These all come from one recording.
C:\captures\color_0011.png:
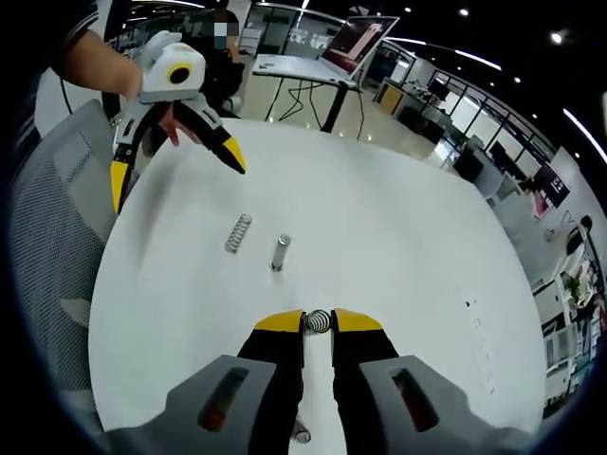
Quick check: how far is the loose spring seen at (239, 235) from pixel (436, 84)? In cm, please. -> 558.0 cm
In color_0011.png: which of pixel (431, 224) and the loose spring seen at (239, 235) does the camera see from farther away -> pixel (431, 224)
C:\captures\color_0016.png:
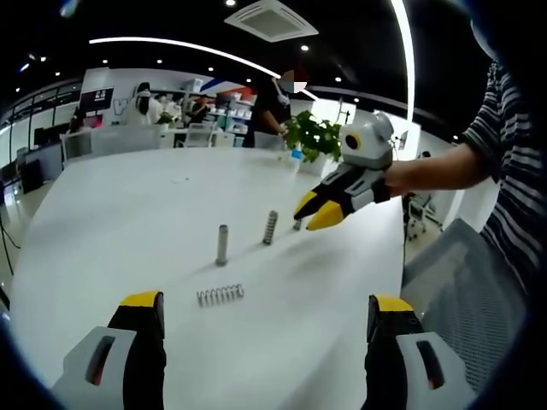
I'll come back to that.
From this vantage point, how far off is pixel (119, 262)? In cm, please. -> 17.4 cm
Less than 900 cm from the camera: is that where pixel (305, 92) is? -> yep
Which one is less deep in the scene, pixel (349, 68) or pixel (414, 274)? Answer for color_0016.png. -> pixel (414, 274)
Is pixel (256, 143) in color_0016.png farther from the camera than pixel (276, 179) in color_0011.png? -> yep
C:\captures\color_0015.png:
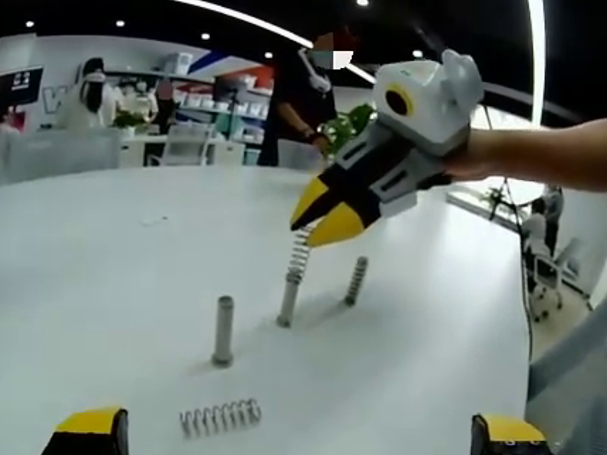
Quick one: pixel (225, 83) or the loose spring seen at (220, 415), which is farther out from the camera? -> pixel (225, 83)
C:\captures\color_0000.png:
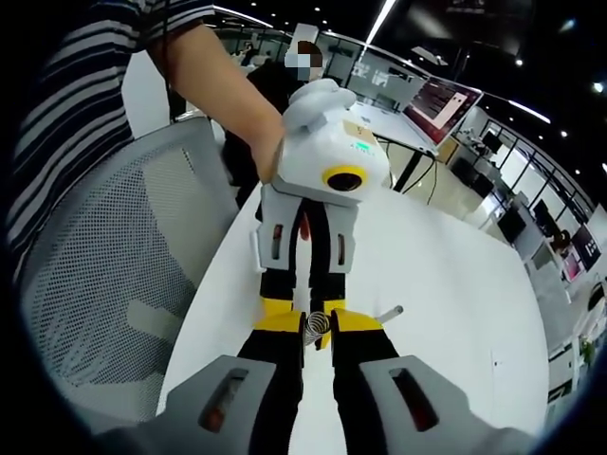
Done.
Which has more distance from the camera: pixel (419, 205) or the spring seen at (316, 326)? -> pixel (419, 205)
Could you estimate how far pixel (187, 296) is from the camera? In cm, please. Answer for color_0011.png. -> 17.3 cm
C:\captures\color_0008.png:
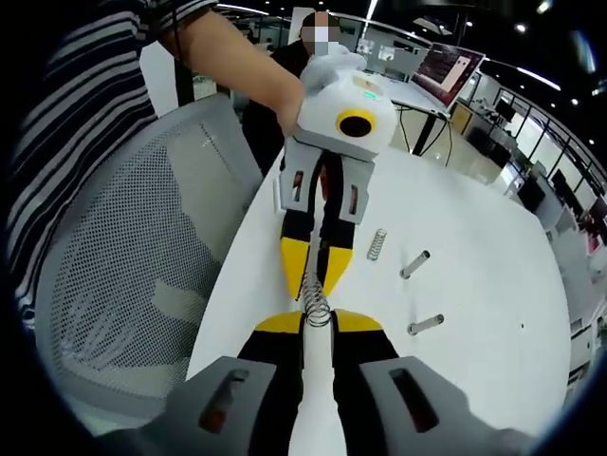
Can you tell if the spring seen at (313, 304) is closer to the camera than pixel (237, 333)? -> yep
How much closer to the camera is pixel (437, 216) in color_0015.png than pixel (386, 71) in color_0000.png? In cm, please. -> 257.8 cm
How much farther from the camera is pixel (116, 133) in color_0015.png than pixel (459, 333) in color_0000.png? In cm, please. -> 67.3 cm
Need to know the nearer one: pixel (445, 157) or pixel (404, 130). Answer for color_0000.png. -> pixel (404, 130)
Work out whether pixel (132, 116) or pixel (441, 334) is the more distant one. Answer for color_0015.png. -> pixel (132, 116)
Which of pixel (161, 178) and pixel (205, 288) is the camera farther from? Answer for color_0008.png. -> pixel (205, 288)
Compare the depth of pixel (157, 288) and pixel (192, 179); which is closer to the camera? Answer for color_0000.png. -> pixel (157, 288)
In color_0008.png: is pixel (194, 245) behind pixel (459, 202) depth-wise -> nope
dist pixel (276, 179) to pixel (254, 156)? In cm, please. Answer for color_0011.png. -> 7.5 cm
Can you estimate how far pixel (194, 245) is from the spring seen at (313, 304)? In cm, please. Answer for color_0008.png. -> 18.6 cm
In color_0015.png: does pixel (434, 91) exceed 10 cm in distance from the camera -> yep
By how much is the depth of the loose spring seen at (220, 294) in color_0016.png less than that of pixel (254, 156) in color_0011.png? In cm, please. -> 16.3 cm
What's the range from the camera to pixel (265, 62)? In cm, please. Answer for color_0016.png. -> 348.3 cm
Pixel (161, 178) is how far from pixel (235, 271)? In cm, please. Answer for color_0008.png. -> 14.8 cm
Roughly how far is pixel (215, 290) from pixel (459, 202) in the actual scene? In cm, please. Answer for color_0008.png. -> 54.4 cm
